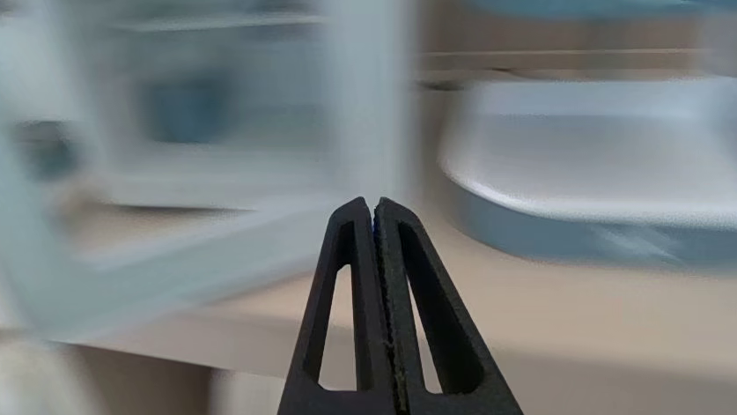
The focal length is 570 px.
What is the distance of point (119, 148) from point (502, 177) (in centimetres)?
46.0

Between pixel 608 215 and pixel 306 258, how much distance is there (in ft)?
0.919

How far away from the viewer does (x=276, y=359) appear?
0.583 meters

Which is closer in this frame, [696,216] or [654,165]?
[696,216]

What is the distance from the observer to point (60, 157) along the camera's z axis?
2.691 ft

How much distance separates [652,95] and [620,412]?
467 mm

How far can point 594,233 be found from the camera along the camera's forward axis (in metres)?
0.545

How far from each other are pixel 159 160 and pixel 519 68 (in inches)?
22.89

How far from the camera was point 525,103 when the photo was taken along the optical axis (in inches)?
33.01

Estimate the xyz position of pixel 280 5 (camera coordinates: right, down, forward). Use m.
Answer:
(-0.115, -0.261, 0.765)

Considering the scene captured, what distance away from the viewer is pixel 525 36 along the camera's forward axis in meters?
0.982

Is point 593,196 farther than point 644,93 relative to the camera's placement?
No

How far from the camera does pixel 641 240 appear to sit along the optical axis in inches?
21.21

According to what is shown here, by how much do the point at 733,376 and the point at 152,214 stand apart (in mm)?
610

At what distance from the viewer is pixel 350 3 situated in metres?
0.485

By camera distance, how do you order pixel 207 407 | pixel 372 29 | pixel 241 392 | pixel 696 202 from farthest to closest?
pixel 207 407 > pixel 241 392 > pixel 696 202 > pixel 372 29

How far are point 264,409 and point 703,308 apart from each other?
543 millimetres

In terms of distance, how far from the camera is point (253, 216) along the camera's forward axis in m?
0.542

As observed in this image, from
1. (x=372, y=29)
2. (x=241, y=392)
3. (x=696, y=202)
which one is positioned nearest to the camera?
(x=372, y=29)

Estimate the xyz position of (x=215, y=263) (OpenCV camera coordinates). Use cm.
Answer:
(-14.4, 5.2, 53.4)

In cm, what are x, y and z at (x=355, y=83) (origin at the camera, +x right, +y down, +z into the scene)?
(-1.2, -10.9, 52.0)

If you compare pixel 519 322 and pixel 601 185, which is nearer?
pixel 519 322

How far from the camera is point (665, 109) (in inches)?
31.49
